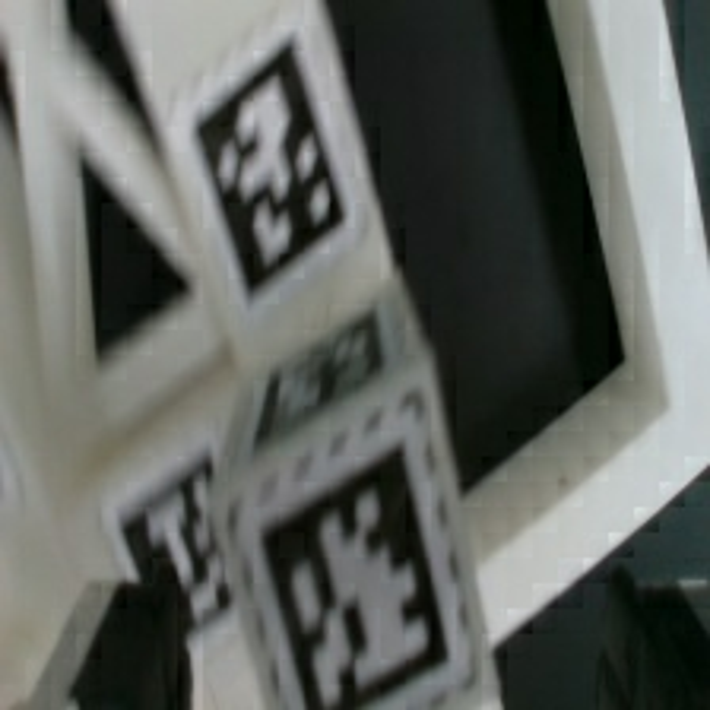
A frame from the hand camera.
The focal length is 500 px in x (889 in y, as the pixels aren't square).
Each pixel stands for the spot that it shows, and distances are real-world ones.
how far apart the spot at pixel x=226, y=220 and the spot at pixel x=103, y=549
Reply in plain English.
In the real scene, the spot at pixel x=226, y=220 and the spot at pixel x=103, y=549 are separated by 2.1 in, point to point.
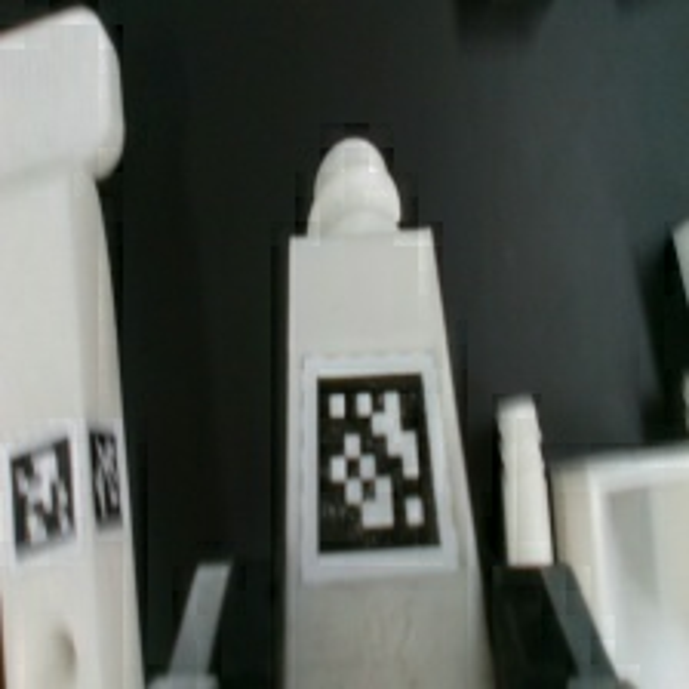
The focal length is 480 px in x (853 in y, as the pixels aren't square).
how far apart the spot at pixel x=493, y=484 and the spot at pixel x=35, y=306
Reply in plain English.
In the real scene, the spot at pixel x=493, y=484 and the spot at pixel x=35, y=306 are separated by 6.7 in, point to point.
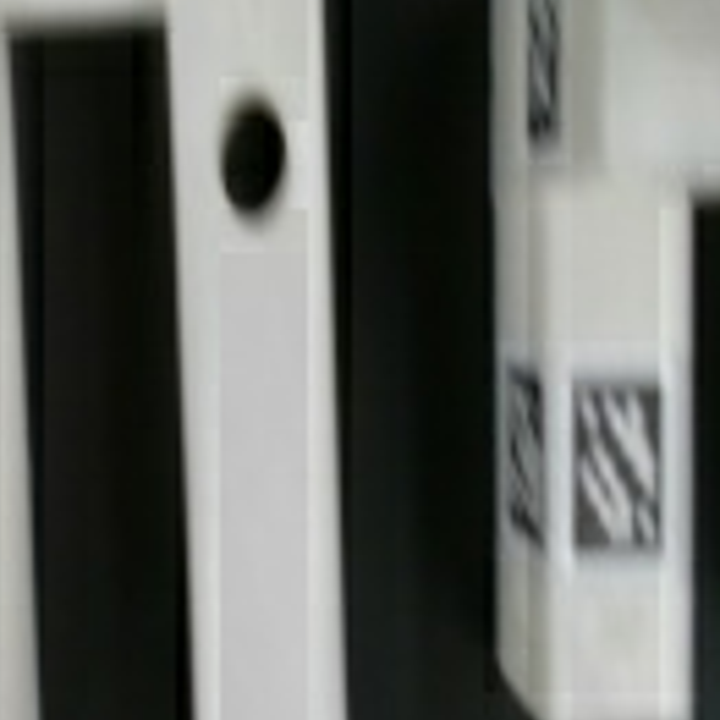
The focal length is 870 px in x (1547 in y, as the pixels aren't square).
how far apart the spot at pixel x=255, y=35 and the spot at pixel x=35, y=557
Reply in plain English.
In the real scene, the spot at pixel x=255, y=35 and the spot at pixel x=35, y=557 are separated by 3.4 in, point to point.
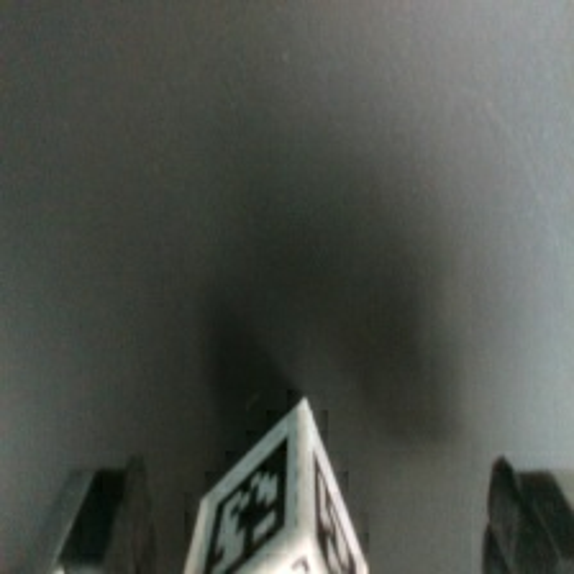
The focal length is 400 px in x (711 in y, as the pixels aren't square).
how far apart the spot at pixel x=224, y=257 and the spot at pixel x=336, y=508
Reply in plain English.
In the real scene, the spot at pixel x=224, y=257 and the spot at pixel x=336, y=508 are separated by 1.7 in, point to point.
